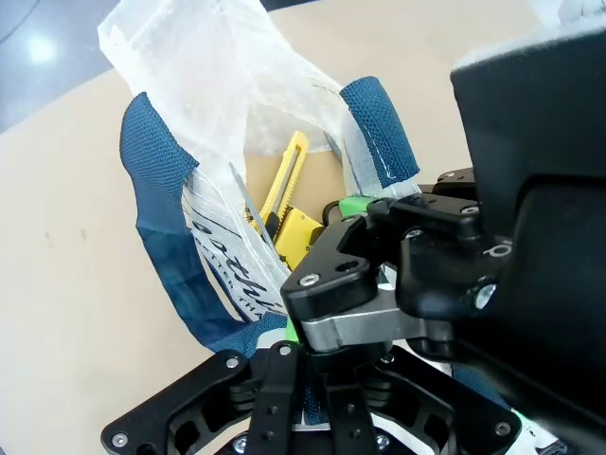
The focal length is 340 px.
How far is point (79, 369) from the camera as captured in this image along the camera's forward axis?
0.349 m

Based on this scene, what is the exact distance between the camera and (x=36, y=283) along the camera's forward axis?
0.344 meters

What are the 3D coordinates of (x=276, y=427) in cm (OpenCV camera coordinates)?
(-0.6, 4.7, 7.4)

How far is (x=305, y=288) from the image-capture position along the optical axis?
0.099 m

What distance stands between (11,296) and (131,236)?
8.32 inches

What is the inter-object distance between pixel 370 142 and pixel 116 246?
1.084ft

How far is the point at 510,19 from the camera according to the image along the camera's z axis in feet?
1.458

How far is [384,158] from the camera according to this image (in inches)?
5.89

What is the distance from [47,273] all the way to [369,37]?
1.715ft

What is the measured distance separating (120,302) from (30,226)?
0.540 feet

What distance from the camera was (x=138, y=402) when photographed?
0.359 metres

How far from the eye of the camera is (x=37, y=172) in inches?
13.62

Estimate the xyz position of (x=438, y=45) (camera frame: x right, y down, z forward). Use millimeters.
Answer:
(199, -273, 422)

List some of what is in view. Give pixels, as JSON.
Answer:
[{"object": "navy blue strap handle", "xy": [156, 217]}]

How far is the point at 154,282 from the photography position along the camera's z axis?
1.202 ft

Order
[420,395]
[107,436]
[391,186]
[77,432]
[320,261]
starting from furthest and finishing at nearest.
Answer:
[77,432] > [391,186] > [320,261] > [420,395] > [107,436]

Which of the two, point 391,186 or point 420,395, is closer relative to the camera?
point 420,395

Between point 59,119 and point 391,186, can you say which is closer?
point 391,186
